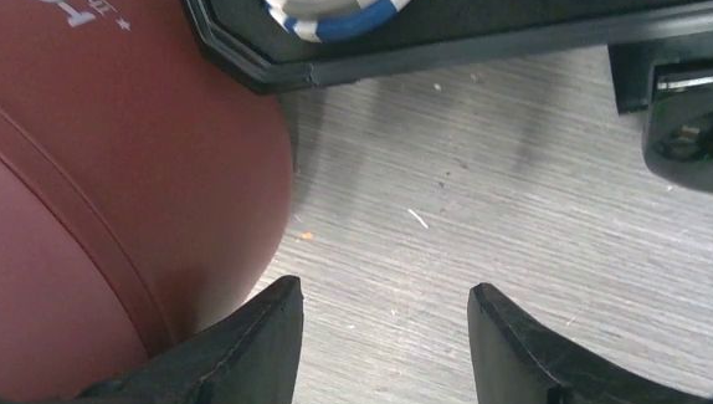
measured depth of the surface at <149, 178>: 11 cm
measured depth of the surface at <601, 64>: 15 cm
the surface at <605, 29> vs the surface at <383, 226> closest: The surface at <605, 29>
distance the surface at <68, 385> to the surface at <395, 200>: 12 cm
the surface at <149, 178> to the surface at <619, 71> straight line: 9 cm
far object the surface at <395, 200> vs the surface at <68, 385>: The surface at <395, 200>
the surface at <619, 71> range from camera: 10 cm
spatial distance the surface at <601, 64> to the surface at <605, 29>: 6 cm
